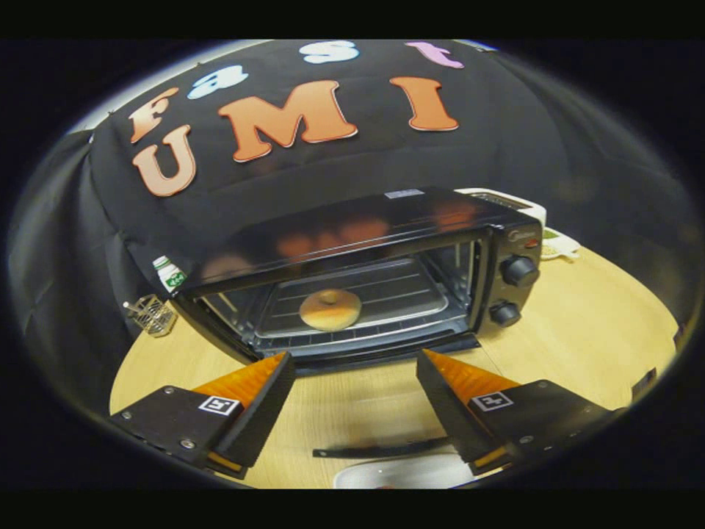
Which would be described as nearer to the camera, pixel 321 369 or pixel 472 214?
pixel 472 214

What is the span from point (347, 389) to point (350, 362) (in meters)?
0.04

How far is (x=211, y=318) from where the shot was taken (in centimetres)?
23.2

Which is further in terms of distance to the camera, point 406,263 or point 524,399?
point 406,263

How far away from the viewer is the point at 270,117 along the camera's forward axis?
0.64 metres

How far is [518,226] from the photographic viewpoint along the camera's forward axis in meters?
0.18

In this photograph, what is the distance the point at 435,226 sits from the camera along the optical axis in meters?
0.21

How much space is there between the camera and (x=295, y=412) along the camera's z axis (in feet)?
0.82

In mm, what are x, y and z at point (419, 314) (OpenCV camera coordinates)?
(83, 70, 284)

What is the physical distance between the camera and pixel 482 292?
8.97 inches

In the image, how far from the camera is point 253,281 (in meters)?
0.21

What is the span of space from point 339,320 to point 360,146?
696 mm

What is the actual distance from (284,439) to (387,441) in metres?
0.13

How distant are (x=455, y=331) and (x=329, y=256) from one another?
191 mm

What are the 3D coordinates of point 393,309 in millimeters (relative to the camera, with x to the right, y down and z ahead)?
(52, 66, 301)

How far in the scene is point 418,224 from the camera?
22.6cm

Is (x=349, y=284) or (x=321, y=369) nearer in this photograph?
(x=321, y=369)
